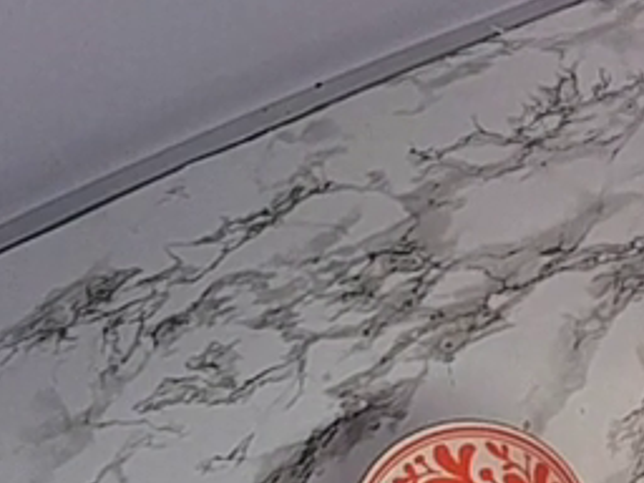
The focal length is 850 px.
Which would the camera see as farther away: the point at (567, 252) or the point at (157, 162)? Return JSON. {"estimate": "point at (157, 162)"}
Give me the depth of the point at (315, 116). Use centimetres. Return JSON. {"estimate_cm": 61.9}
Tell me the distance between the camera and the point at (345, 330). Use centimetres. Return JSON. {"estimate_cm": 51.4}
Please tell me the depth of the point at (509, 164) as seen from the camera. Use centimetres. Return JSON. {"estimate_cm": 57.6}
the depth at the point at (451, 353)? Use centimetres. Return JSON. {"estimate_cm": 49.7}
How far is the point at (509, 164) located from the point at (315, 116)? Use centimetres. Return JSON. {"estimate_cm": 14.6}
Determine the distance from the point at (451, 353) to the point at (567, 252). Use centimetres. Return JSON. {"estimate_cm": 10.5}
